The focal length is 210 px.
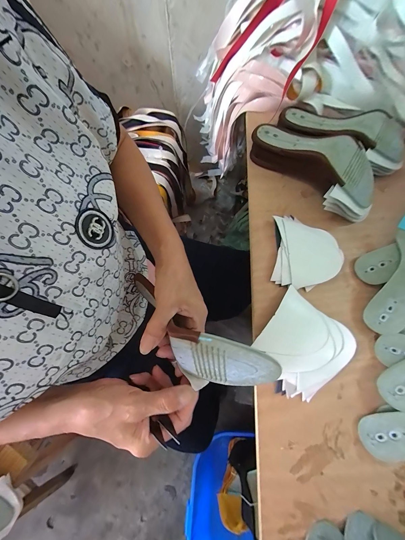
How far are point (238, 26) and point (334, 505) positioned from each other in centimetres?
81.6

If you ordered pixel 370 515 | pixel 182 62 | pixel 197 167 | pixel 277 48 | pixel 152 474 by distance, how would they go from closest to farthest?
pixel 370 515, pixel 277 48, pixel 182 62, pixel 152 474, pixel 197 167

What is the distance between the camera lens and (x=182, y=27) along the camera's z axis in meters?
0.61

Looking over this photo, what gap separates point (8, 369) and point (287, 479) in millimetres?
363

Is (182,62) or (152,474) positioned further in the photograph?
(152,474)

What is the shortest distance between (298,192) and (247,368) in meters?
0.35

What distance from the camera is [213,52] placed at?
0.51 metres

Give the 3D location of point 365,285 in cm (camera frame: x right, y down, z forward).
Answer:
(27.4, 2.6, 35.7)

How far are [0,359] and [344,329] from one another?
0.41 meters

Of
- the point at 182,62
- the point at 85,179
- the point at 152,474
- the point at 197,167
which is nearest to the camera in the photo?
the point at 85,179

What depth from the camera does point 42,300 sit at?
173mm

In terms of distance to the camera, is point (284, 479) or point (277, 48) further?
point (277, 48)

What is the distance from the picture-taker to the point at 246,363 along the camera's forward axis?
0.609 ft

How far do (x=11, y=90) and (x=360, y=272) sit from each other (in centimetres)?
47.4

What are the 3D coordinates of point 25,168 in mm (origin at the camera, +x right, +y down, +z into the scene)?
(-129, -74, 155)

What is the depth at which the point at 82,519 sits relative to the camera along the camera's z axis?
0.80 m

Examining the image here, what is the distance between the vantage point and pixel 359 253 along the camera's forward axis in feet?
1.24

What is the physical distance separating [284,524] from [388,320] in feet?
1.04

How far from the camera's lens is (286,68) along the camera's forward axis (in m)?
0.41

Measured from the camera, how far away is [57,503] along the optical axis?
0.81 metres

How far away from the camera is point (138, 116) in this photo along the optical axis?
0.66 metres

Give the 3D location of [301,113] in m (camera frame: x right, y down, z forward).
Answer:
(0.187, -0.296, 0.401)

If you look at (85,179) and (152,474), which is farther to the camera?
(152,474)
